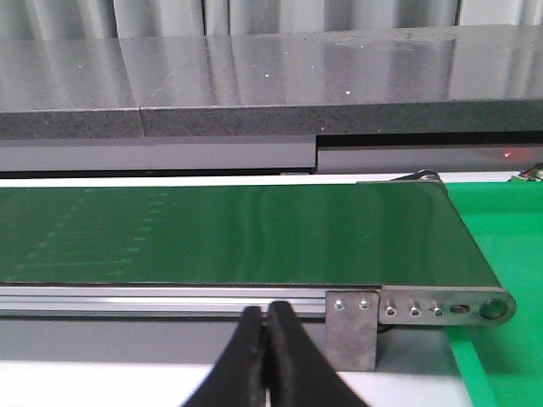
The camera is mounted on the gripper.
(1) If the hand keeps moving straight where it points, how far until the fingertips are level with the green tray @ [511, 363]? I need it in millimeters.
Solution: 163
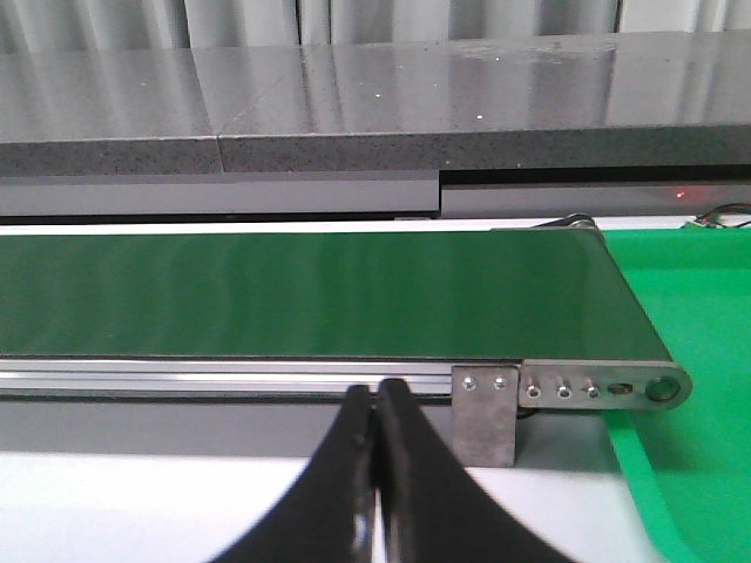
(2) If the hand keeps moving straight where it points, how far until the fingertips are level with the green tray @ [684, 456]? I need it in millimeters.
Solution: 163
